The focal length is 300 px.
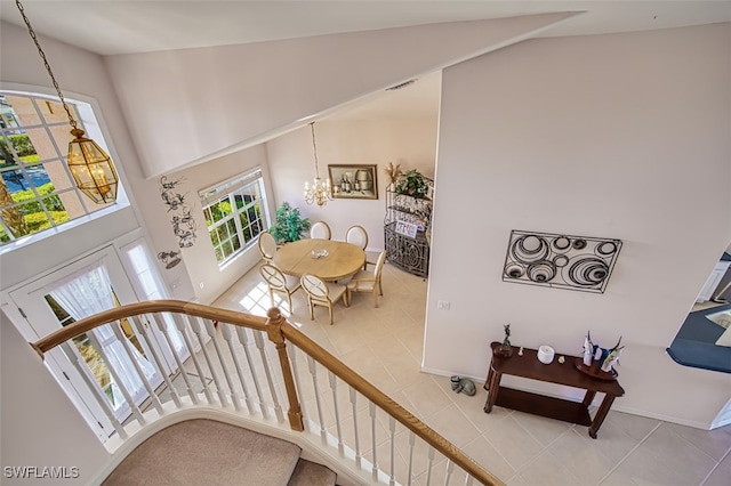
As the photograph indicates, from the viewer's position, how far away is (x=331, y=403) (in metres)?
3.56

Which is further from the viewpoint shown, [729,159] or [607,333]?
[607,333]

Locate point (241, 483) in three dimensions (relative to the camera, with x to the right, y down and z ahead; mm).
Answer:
(-674, 1309, 1636)

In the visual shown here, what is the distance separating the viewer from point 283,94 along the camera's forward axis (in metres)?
2.63

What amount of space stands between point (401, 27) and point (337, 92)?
652 millimetres

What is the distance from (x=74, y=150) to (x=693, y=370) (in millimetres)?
5462

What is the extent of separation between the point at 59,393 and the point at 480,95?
3113 millimetres

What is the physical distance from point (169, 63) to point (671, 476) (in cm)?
617

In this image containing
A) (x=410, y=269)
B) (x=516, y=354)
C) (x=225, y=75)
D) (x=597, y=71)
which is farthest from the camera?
(x=410, y=269)

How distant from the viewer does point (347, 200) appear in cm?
681

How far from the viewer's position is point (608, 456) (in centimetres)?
301

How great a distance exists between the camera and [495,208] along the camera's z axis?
281 centimetres

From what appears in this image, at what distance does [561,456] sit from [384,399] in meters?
2.82

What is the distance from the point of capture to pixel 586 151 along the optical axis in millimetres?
2441

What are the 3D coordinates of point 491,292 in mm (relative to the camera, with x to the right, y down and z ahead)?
(1339, 527, 3189)

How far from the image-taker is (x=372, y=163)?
6.32m

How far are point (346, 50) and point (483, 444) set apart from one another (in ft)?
12.9

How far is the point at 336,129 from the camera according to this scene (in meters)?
6.20

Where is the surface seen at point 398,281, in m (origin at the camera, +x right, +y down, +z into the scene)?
(0.64, 0.76, 5.95)

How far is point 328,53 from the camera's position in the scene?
239 cm

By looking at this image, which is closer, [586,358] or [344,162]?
[586,358]

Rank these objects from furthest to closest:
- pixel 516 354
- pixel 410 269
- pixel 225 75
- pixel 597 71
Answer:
pixel 410 269 > pixel 516 354 > pixel 225 75 > pixel 597 71

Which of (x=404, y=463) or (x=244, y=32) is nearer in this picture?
(x=244, y=32)
